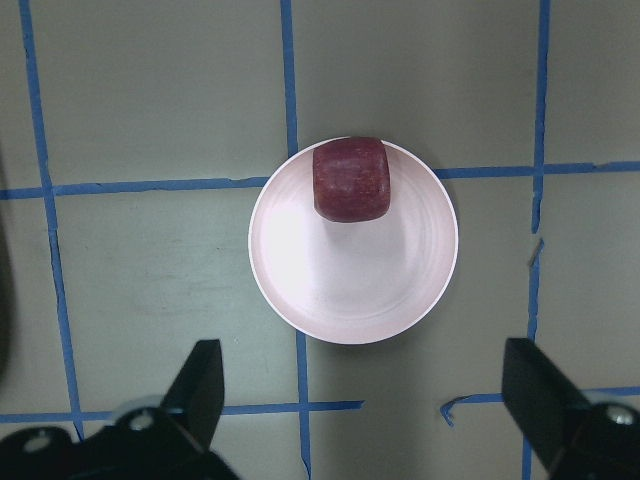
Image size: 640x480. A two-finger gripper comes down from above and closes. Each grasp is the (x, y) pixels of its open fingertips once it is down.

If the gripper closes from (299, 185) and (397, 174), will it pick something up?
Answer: Yes

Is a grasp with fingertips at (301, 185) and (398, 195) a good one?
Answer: Yes

